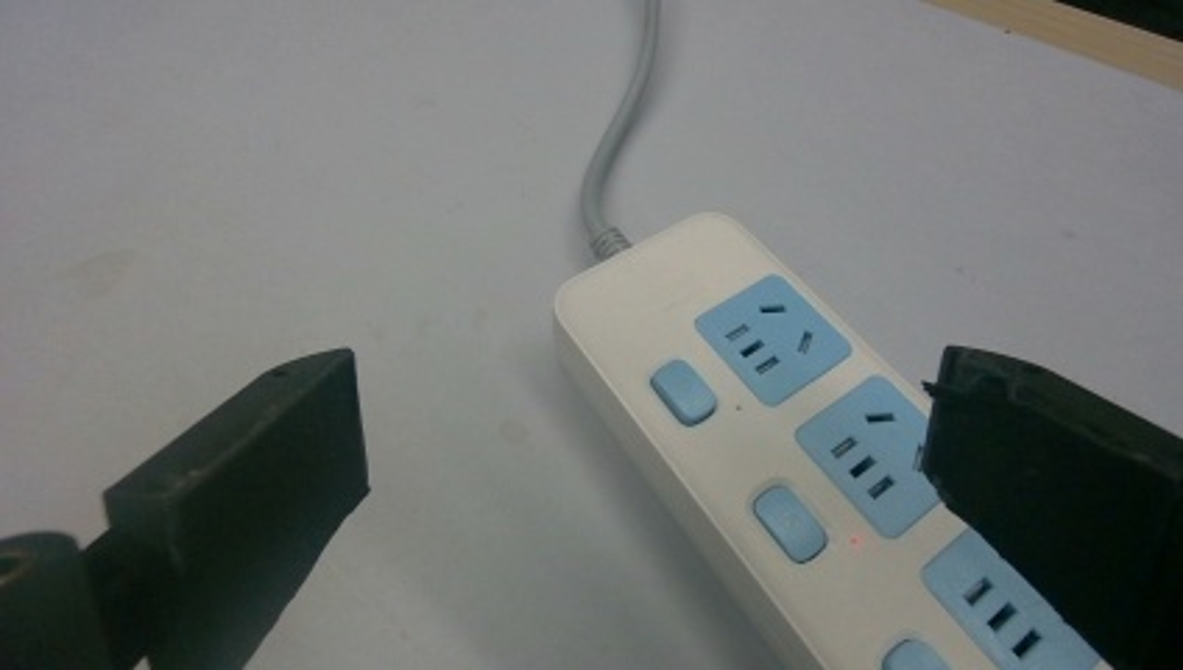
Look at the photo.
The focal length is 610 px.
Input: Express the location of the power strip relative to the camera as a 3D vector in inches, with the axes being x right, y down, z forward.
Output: (1.4, 1.0, 6.3)
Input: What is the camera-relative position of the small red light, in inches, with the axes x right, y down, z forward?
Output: (2.5, 1.9, 5.7)
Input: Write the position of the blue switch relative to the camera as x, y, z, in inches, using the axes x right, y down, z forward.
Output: (1.9, 1.8, 5.8)
